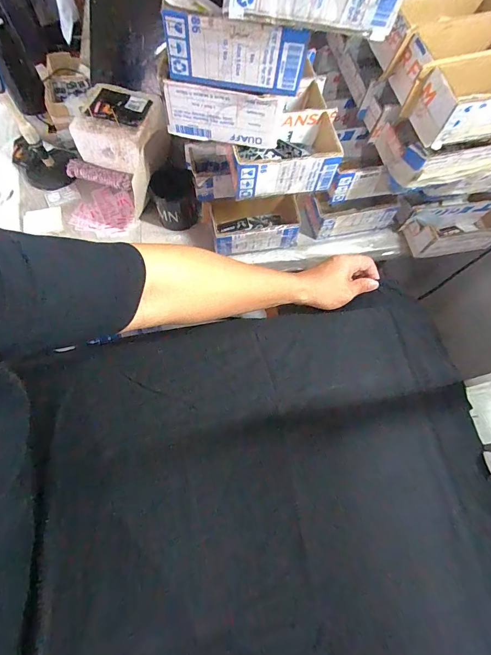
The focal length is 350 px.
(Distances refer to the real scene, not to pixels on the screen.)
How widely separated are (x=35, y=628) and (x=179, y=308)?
32.5cm

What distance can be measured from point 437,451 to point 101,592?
1.322ft

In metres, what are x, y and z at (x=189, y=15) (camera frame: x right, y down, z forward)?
(-0.055, -0.304, 0.302)

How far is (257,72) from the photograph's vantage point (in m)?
0.352

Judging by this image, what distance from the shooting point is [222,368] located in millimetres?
469

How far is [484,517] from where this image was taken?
0.440m

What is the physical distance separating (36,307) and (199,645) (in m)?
0.366

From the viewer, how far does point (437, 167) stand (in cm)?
48.7

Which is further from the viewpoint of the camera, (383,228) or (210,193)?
(383,228)

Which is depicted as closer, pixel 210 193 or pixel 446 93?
pixel 446 93

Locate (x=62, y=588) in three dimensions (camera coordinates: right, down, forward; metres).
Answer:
(-0.182, 0.253, 0.382)

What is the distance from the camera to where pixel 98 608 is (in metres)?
0.387

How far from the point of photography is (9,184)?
730 mm

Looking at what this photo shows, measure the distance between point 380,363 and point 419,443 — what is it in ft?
0.338

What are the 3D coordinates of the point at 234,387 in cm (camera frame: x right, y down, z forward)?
(-1.5, 7.2, 46.2)

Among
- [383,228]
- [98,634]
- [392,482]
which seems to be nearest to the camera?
[98,634]

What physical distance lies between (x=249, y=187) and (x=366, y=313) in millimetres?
248

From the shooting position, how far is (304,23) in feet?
0.956

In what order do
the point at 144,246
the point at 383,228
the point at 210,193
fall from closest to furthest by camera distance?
the point at 144,246
the point at 210,193
the point at 383,228

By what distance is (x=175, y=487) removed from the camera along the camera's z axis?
43.1 centimetres

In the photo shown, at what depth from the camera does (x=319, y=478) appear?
44.0cm

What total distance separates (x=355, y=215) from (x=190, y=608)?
60.7 centimetres

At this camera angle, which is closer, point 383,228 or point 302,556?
point 302,556
